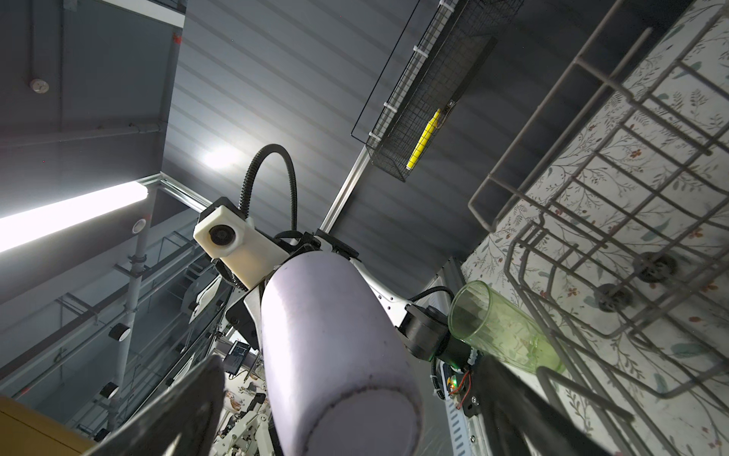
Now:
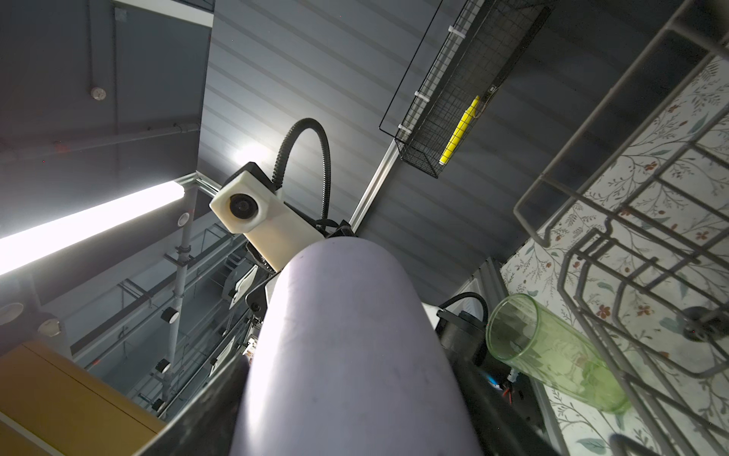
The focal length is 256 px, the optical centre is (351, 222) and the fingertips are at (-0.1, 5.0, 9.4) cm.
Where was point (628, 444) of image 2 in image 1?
[550, 374]
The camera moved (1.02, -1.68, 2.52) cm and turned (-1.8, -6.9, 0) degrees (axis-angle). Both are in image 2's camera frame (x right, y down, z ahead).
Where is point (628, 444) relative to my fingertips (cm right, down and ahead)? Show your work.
Same point in image 1: (550, 374)
Lens distortion: small
With the camera's turn undone = (550, 374) rotated by (1.8, 6.9, 0) degrees = (600, 379)
Disparity in y = 379 - 444 = -65 px
Pixels from centre = 379 - 222 = 157 px
Depth = (focal length × move down - pixels from centre × move ahead) / disparity = (256 × (-1.68) - 157 × 2.52) / (-65) = (-430.08 - 395.64) / (-65) = -825.72 / (-65) = 12.7 cm
Right of the camera ≈ 13.8 cm
Down from the camera ≈ 10.3 cm
From the fingertips = (right, down, depth) - fingertips = (13.8, 10.3, 12.7) - (-0.1, 5.0, 9.4) = (13.9, 5.3, 3.3) cm
Is that point where the fingertips would close? no
